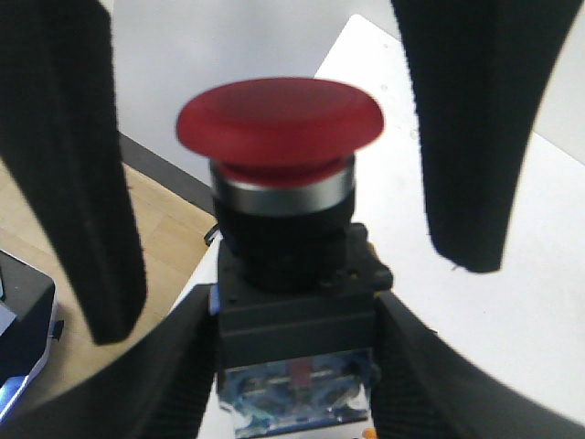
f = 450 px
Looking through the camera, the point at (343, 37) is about 61.5 cm away.
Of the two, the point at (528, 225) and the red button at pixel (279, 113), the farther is the point at (528, 225).
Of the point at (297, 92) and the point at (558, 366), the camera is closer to the point at (297, 92).
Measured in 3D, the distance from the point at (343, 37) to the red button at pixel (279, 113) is 58.5 cm.
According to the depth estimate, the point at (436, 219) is 9.3 cm from the camera.
